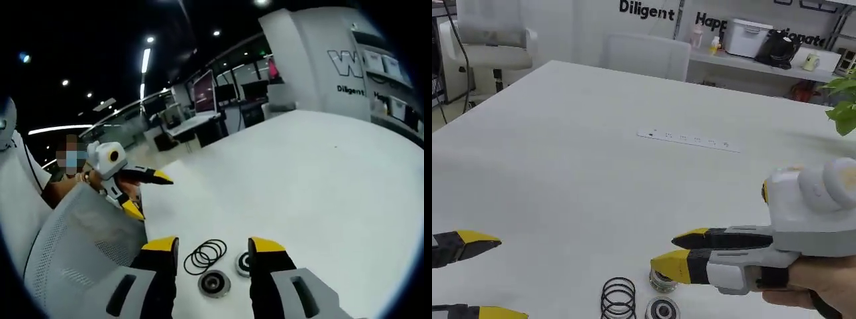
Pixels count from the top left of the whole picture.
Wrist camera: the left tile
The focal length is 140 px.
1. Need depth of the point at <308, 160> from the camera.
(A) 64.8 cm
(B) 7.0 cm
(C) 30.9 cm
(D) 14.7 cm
C
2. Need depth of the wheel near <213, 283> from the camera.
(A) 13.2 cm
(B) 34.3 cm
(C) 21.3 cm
A
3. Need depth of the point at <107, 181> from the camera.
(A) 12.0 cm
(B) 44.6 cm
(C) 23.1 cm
C
